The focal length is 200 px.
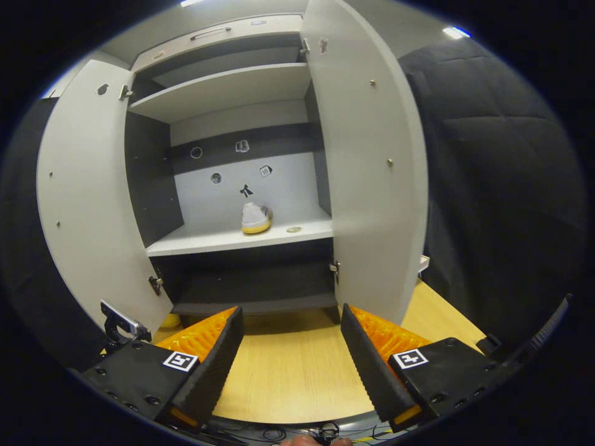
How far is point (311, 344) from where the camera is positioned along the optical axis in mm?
421

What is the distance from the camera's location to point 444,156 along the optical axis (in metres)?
0.670

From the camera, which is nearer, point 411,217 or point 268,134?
point 411,217

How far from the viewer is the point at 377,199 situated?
20.2cm

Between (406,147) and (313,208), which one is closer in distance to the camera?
(406,147)

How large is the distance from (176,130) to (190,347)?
2.466ft

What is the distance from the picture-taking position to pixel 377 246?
21.7cm

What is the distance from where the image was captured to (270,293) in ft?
1.642

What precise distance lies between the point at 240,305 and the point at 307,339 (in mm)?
206

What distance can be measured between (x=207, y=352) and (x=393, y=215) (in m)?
0.189

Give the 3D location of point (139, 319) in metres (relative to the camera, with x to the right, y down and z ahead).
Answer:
(-0.347, 0.242, 0.279)

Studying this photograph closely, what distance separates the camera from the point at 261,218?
1.356 ft

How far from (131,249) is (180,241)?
13.6cm

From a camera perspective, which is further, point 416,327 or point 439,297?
point 439,297

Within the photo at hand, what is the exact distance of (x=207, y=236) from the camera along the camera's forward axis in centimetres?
45.0

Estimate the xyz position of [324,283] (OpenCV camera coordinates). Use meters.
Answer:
(0.076, 0.191, 0.525)

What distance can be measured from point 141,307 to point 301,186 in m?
0.623

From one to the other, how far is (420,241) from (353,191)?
0.139 m

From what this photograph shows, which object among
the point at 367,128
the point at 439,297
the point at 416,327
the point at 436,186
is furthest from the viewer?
the point at 436,186

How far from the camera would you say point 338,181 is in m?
0.324

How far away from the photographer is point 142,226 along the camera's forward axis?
38.9 cm

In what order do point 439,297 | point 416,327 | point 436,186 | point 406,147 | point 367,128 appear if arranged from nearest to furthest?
point 406,147 < point 367,128 < point 416,327 < point 439,297 < point 436,186

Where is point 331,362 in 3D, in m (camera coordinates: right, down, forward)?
(0.085, 0.370, 0.349)
